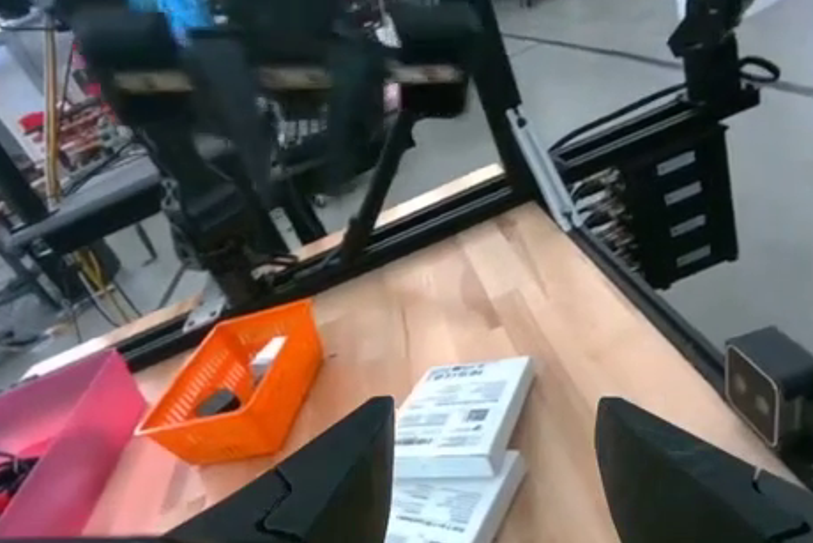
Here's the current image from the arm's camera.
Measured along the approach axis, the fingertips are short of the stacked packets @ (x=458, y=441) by 19.7 cm.
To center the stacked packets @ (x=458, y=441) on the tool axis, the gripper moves 0.3 cm left and 12.6 cm down.
